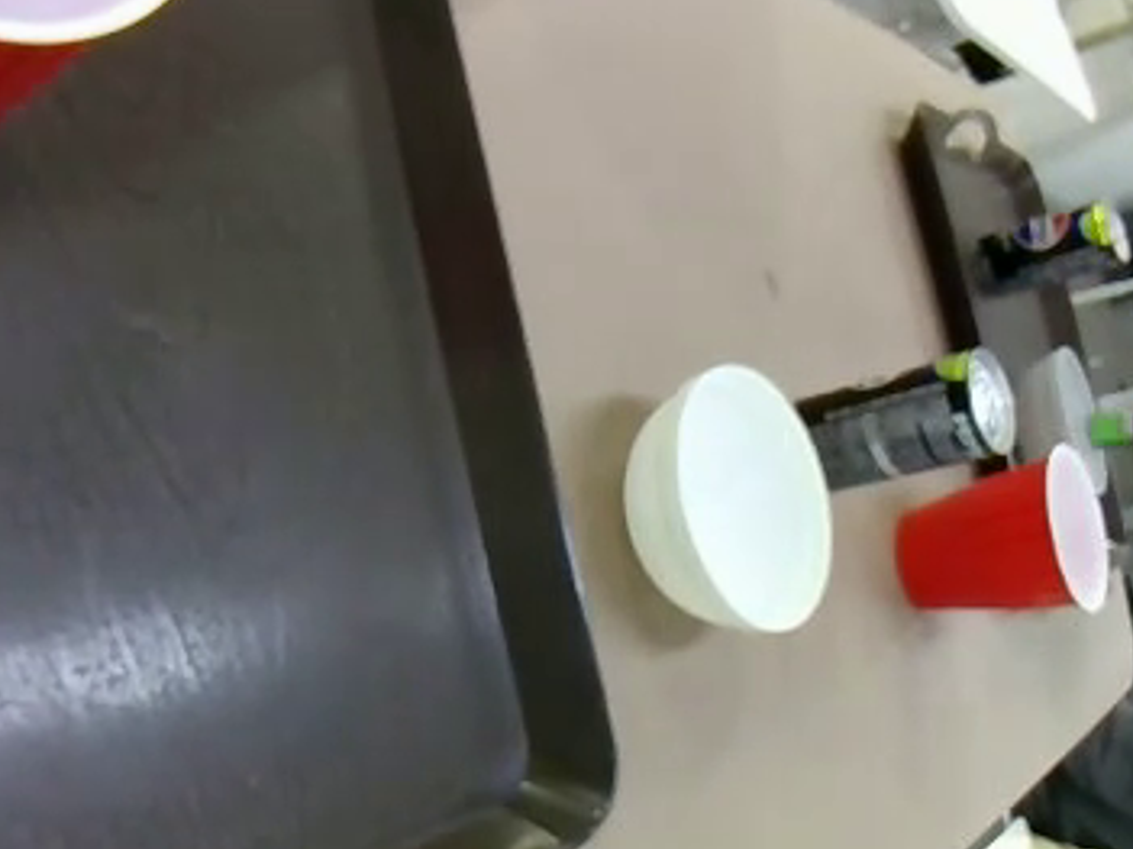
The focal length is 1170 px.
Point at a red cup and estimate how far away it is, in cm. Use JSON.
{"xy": [1018, 540], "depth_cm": 59.8}
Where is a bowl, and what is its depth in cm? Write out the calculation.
Location: (731, 524)
Endpoints: (714, 370), (739, 627)
Span in pixels = √((739 − 714)² + (627 − 370)²) = 258 px
Actual span ≈ 10.6 cm
Depth = focal length × actual span ÷ span in pixels = 1170 × 10.6 ÷ 258 = 48.1 cm
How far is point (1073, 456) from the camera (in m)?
0.617
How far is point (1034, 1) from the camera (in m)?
1.290
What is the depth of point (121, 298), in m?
0.330
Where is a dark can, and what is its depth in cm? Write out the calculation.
Location: (931, 418)
Endpoints: (897, 378), (925, 470)
Span in pixels = √((925 − 897)² + (470 − 378)²) = 96 px
Actual span ≈ 4.7 cm
Depth = focal length × actual span ÷ span in pixels = 1170 × 4.7 ÷ 96 = 57.3 cm
